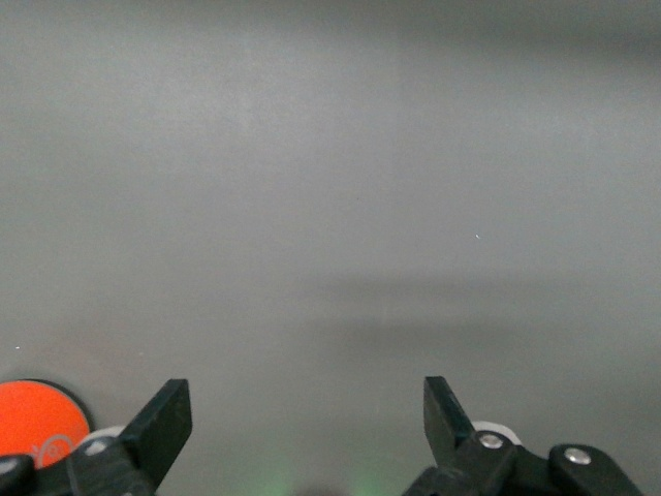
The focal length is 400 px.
Operator: Where along the depth axis is the spot at pixel x=275, y=288, counting from the camera?
Robot: Roughly 60.9 cm from the viewpoint.
Operator: How much distance lies between the spot at pixel x=235, y=402 and the spot at pixel x=275, y=288, point to point?
Robot: It's about 20.2 cm.
Operator: Estimate depth: the spot at pixel x=379, y=332.
Robot: The depth is 62.9 cm.
Operator: distance camera the spot at pixel x=112, y=397
Robot: I'd estimate 63.2 cm.
Operator: camera to the spot at pixel x=138, y=254 distance pls
Robot: About 59.0 cm from the camera.
